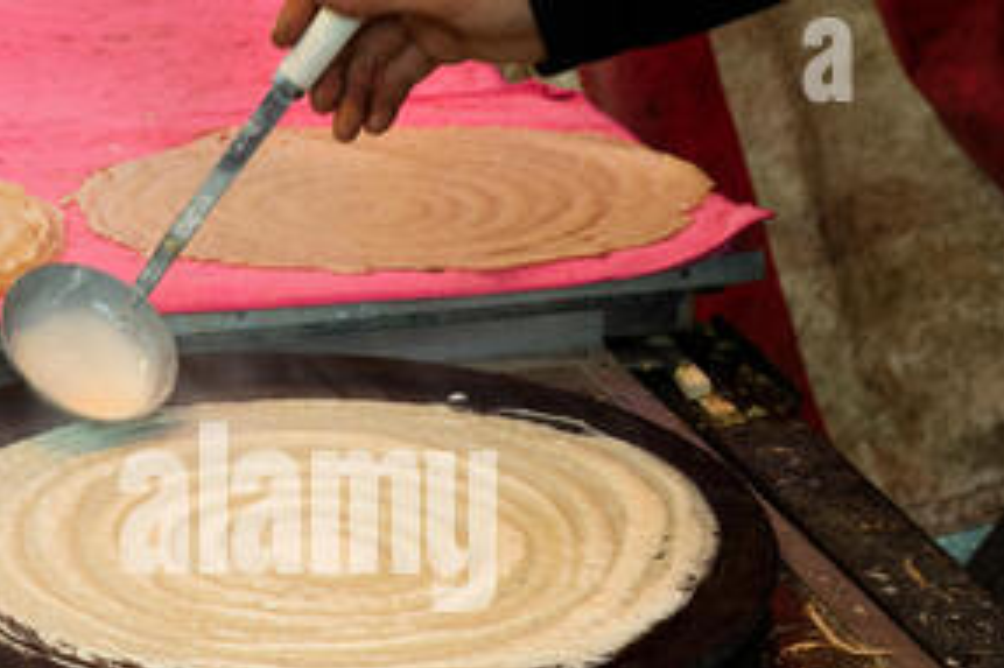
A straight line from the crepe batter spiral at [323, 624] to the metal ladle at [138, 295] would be 27 cm long.
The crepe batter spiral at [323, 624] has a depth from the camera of 123 cm.
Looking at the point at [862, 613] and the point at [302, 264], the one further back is the point at [302, 264].
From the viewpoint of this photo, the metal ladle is 144 cm away.
